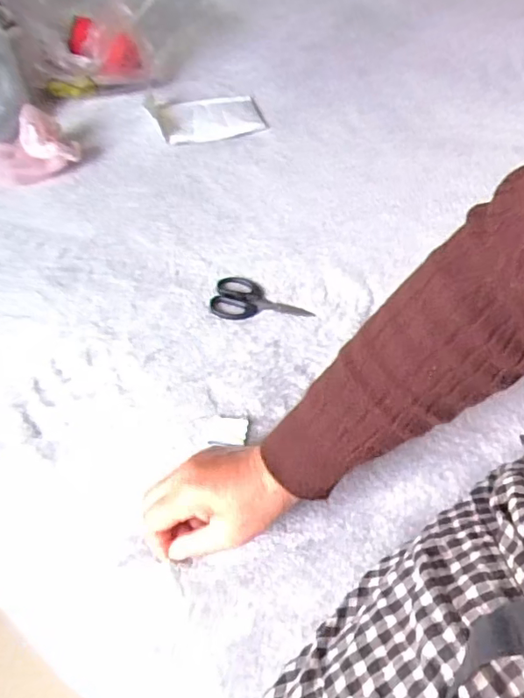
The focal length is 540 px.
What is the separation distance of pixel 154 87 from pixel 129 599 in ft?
2.64

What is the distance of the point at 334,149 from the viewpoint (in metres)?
0.78

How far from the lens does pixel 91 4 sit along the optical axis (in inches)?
37.95

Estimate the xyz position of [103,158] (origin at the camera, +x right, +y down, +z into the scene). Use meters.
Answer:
(-0.232, -0.281, 0.806)

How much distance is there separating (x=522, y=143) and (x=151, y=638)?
776mm

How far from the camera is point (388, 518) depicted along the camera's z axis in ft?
1.48

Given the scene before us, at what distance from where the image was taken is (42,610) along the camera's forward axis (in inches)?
16.95

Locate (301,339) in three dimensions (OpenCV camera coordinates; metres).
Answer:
(0.044, -0.010, 0.586)

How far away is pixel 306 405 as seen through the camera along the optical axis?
0.39 m

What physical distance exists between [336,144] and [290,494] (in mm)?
578

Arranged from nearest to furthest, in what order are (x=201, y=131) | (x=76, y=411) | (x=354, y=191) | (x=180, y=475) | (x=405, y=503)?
(x=180, y=475), (x=405, y=503), (x=76, y=411), (x=354, y=191), (x=201, y=131)

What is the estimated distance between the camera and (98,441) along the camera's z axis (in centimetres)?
49.4

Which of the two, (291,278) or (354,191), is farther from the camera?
(354,191)

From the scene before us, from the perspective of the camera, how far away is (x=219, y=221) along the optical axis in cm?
71.4

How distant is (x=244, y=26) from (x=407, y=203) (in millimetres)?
625

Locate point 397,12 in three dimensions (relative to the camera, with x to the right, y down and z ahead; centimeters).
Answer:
(26.8, -66.3, 106.8)

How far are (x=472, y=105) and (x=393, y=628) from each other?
0.80 meters

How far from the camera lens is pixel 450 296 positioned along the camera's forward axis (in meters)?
0.32

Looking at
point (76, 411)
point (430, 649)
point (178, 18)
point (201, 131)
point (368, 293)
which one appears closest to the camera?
point (430, 649)

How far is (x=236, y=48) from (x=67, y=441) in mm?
847

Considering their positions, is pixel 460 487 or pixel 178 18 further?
pixel 178 18

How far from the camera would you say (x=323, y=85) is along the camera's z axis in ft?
2.97

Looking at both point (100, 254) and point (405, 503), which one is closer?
point (405, 503)
